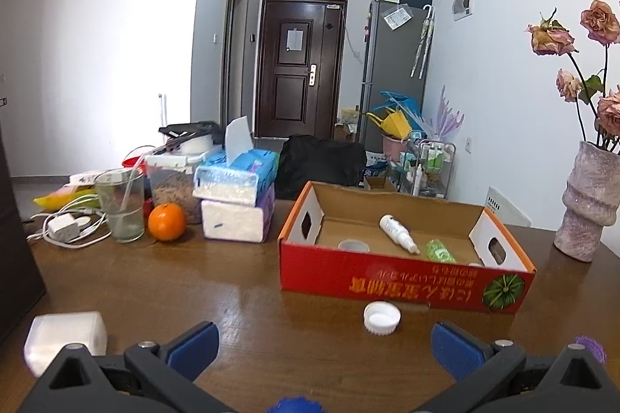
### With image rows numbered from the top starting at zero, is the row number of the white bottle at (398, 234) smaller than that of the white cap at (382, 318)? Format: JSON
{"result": "yes"}

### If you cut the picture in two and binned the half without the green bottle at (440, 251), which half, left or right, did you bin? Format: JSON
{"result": "left"}

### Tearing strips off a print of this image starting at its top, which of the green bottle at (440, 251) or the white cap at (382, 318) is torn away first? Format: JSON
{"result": "the green bottle"}

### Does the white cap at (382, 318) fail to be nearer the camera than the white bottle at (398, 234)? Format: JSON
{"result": "no"}

